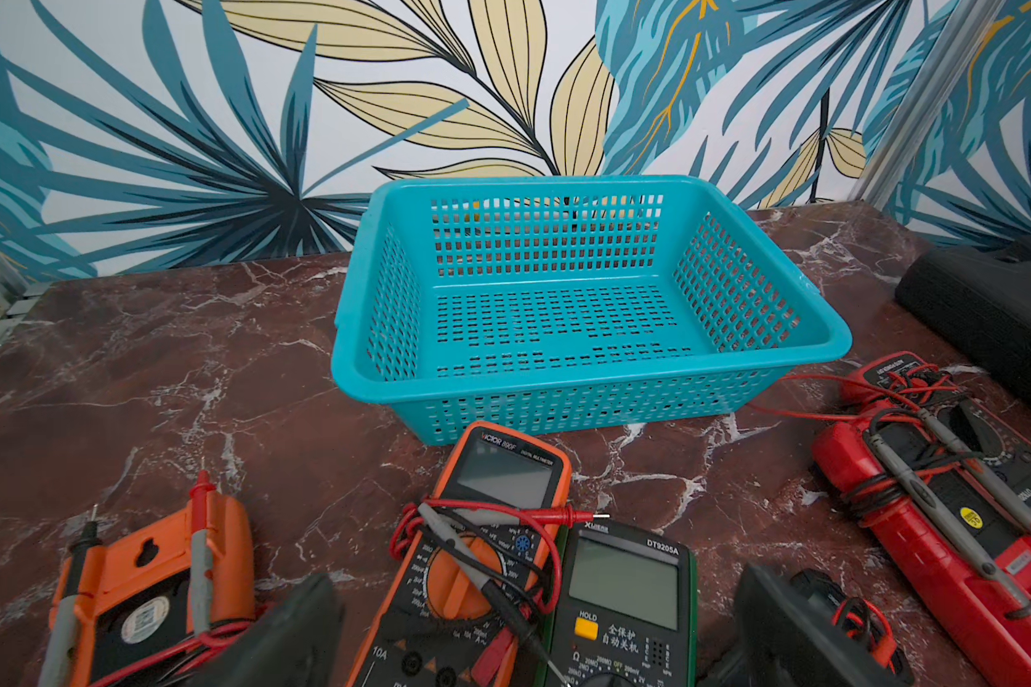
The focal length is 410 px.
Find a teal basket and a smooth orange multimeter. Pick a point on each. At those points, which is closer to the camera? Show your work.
Teal basket: pixel (553, 303), depth ≈ 45.8 cm
Smooth orange multimeter: pixel (435, 626), depth ≈ 21.3 cm
Comparison: 21.3 < 45.8
Closer to the camera: smooth orange multimeter
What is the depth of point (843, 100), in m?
0.612
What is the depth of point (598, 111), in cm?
52.3
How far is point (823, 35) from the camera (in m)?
0.543
